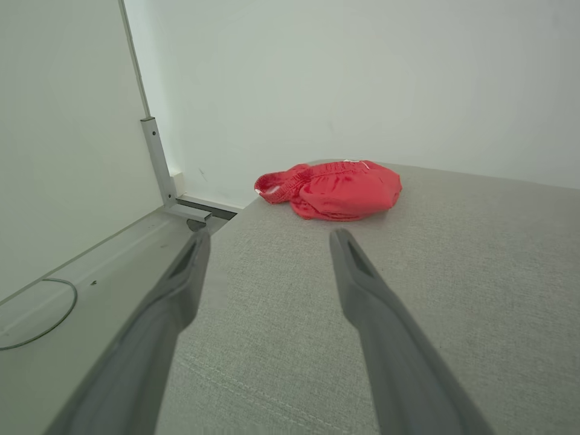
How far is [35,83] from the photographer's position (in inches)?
23.65

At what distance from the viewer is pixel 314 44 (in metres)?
0.688

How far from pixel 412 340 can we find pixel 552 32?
721mm

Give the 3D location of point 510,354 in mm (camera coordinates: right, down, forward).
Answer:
(171, 106, 229)

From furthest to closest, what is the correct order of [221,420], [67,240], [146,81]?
[146,81]
[67,240]
[221,420]

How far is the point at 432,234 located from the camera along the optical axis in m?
0.348

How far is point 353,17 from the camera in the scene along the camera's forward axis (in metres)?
0.636

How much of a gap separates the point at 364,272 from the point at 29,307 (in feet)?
3.130

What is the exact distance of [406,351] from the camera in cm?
6.6

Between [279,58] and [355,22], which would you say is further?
[279,58]

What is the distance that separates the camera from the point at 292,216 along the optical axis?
410mm

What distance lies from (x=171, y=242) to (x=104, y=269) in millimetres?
226

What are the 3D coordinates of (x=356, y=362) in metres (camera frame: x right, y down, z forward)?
(0.054, 0.117, 0.235)

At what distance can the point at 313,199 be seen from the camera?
0.371 m

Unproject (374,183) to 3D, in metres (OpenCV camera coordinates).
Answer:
(0.102, -0.041, 0.364)

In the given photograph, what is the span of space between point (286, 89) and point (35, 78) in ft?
1.900

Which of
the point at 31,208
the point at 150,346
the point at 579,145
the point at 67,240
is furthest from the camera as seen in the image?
the point at 67,240

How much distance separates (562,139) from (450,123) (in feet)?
0.663

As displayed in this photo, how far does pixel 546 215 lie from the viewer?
14.44 inches

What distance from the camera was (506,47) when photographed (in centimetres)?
56.2

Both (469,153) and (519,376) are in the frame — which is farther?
(469,153)

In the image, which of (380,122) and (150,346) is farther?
(380,122)

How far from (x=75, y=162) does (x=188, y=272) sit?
0.845 meters
